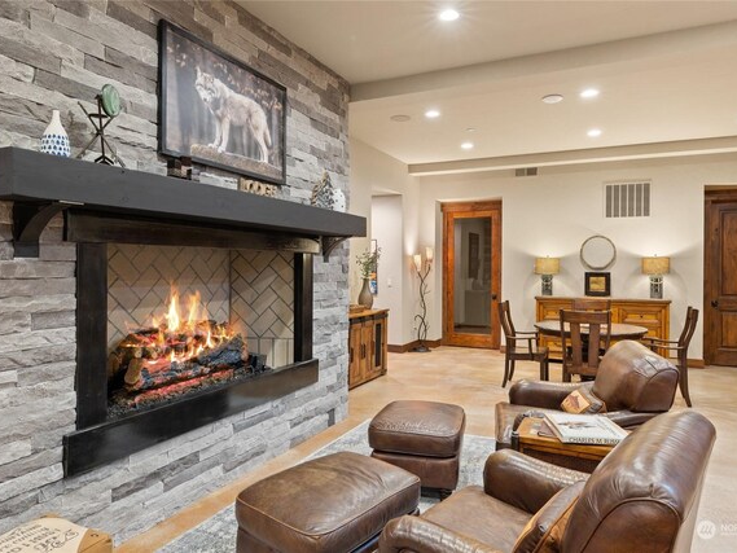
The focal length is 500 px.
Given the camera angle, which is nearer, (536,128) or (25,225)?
(25,225)

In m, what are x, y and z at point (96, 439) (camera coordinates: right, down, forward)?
(-1.22, 0.73, 2.26)

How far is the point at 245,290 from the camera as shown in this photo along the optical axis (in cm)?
387

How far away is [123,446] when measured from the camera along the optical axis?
7.80 feet

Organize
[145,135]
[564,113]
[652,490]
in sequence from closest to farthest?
[652,490] → [145,135] → [564,113]

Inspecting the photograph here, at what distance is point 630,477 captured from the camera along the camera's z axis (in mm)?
1045

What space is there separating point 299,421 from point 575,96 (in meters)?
3.78

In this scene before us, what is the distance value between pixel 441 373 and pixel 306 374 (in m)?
2.97

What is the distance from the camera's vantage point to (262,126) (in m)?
3.39

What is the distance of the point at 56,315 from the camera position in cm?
214

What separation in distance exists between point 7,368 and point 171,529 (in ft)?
3.86

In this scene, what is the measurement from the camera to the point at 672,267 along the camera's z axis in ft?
22.7

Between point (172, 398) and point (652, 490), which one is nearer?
point (652, 490)

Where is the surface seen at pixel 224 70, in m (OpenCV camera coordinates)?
(-0.87, -1.25, 3.06)

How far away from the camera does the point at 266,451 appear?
11.3 ft

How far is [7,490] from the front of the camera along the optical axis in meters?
1.98

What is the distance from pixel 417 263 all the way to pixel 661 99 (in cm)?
410

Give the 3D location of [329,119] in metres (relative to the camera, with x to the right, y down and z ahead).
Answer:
(-0.33, -1.33, 4.24)

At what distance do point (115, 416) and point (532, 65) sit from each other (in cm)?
370

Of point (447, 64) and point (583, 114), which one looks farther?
point (583, 114)

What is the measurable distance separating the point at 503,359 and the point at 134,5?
633 cm

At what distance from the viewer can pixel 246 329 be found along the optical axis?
12.8 ft

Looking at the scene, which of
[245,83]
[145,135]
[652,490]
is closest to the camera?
[652,490]
